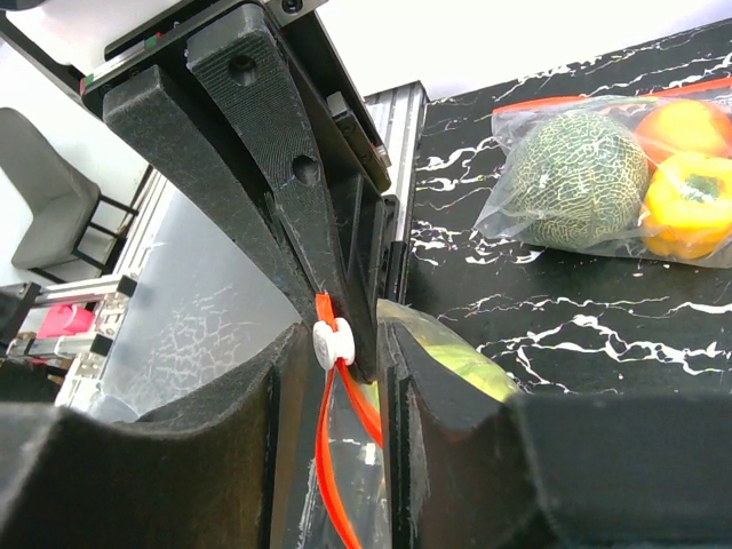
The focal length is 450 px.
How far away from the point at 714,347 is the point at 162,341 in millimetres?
666

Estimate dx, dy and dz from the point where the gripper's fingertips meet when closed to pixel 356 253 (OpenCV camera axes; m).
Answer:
(0.004, -0.026, 0.020)

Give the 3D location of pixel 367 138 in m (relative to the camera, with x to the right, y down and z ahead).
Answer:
(0.000, -0.054, 0.175)

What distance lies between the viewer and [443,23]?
23.16 inches

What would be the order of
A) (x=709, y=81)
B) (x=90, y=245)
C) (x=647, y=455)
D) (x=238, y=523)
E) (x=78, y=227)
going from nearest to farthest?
(x=647, y=455) < (x=238, y=523) < (x=709, y=81) < (x=78, y=227) < (x=90, y=245)

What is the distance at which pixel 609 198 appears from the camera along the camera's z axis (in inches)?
14.12

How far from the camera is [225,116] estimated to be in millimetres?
127

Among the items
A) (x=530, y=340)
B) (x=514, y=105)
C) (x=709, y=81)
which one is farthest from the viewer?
(x=514, y=105)

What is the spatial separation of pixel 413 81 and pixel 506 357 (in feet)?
1.499

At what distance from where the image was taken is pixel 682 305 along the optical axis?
38.0 centimetres

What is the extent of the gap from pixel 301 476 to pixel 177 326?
330mm

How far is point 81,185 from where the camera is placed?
6.225ft

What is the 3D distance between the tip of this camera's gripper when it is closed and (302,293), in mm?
19

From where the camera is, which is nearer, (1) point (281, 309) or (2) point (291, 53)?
(2) point (291, 53)

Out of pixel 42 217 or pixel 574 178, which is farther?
pixel 42 217

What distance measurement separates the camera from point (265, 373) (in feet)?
0.311

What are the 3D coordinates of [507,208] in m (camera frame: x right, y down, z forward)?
(0.122, -0.061, 0.390)

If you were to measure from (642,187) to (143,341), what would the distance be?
0.683m

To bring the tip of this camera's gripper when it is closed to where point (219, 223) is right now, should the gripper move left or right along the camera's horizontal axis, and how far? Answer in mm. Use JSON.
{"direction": "left", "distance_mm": 41}

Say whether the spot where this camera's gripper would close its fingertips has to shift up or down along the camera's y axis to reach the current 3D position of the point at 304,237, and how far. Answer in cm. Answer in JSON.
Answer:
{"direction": "up", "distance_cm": 3.0}

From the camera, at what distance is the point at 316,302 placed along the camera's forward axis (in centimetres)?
15.3

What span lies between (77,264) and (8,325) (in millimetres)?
1504

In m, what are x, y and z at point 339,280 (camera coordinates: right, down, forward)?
(-0.009, 0.001, 0.151)

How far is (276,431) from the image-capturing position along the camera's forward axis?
0.087 meters

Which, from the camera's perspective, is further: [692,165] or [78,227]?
[78,227]

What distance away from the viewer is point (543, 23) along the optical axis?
0.563m

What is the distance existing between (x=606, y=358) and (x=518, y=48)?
17.03 inches
